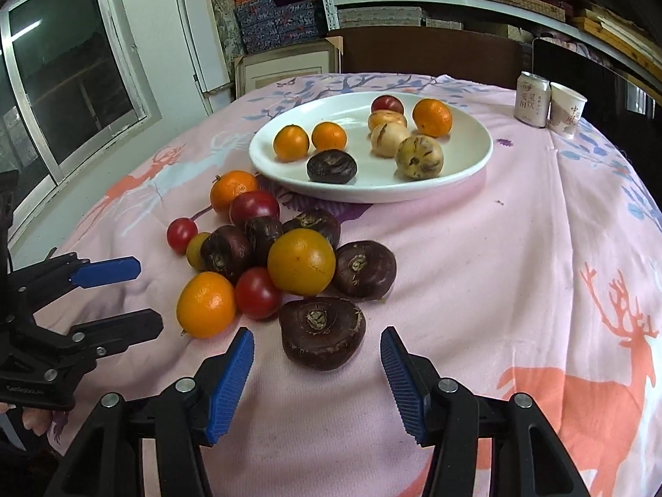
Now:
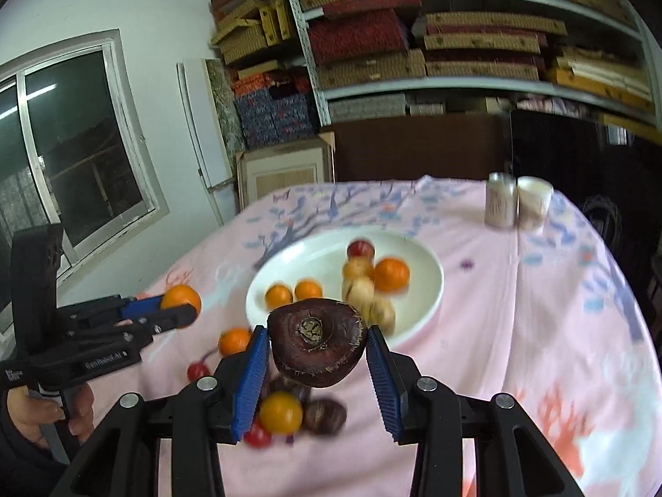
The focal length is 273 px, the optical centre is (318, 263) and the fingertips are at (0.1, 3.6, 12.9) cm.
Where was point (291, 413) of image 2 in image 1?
[318, 256]
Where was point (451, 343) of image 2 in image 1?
[506, 202]
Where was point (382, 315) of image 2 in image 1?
[429, 150]
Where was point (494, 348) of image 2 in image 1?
[554, 221]
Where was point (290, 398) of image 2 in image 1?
[317, 236]
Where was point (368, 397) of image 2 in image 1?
[418, 254]
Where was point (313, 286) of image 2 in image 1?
[335, 128]
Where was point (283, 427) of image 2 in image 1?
[306, 278]
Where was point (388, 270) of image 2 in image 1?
[431, 108]
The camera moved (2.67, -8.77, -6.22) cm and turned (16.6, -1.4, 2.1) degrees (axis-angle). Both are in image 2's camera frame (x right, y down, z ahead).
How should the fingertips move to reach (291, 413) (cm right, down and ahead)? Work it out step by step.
Match in image 1: (318, 256)
Lens distortion: too large to triangulate
Depth ≈ 19.7 cm
Right of the camera ≈ -2.2 cm
Down from the camera ≈ 12.2 cm
Offset = (right, down, depth) − fingertips = (-2.2, 12.2, 19.7) − (0.1, 3.6, 12.9) = (-2.3, 8.6, 6.8) cm
Would the fingertips close on that exact spot? no
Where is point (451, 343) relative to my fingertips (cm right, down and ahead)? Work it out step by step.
Match in image 1: (506, 202)
Lens distortion: too large to triangulate
Depth ≈ 26.0 cm
Right of the camera ≈ 14.4 cm
Down from the camera ≈ 8.6 cm
Offset = (right, down, depth) − fingertips = (14.4, 8.6, 26.0) − (0.1, 3.6, 12.9) = (14.3, 5.0, 13.1) cm
Would the fingertips close on that exact spot? no
